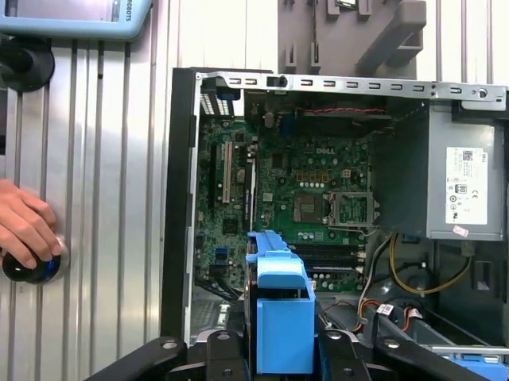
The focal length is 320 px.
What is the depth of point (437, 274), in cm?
45.5
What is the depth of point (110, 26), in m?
0.440
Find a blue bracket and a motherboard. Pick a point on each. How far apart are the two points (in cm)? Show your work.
Blue bracket: pixel (285, 321), depth ≈ 11.3 cm
Motherboard: pixel (299, 186), depth ≈ 45.5 cm
Offset in the image plane ≈ 7.9 cm
Depth offset = 45.5 - 11.3 = 34.2 cm
Total distance = √(offset in the image plane² + depth offset²) = √(7.9² + 34.2²) = 35.1 cm
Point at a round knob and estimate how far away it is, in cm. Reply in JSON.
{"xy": [46, 271], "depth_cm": 43.4}
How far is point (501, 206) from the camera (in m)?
0.315
